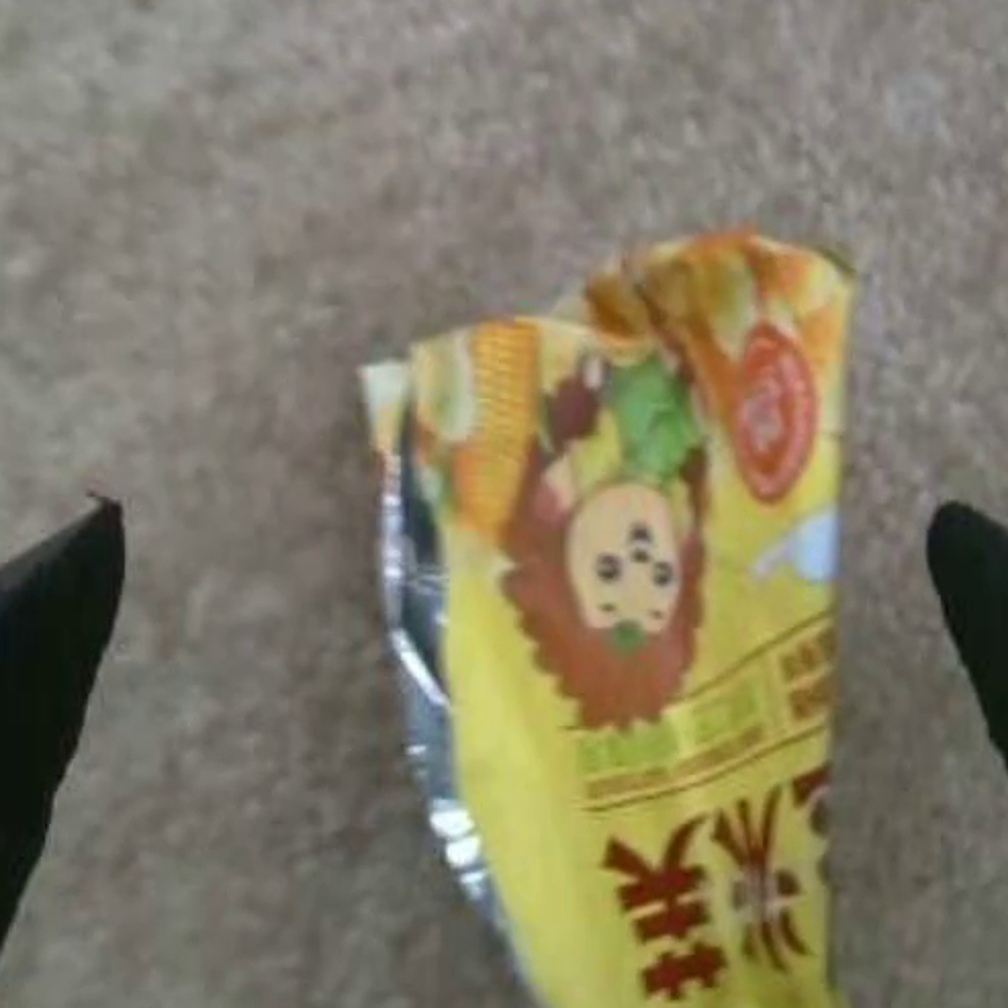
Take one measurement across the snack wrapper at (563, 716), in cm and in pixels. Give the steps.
Actual size ≈ 6.0 cm
Edge pixels: (407, 720), (830, 710)
Apparent size = √((830 − 407)² + (720 − 710)²) = 423 px
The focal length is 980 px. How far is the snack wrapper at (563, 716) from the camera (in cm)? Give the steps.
Distance from the camera = focal length × actual size / apparent size = 980 × 6.0 / 423 = 13.9 cm
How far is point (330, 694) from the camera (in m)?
0.15
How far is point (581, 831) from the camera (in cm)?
13.6
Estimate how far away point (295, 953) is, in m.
0.14
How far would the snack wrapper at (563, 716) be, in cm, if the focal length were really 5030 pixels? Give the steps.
Distance from the camera = focal length × actual size / apparent size = 5030 × 6.0 / 423 = 71.3 cm
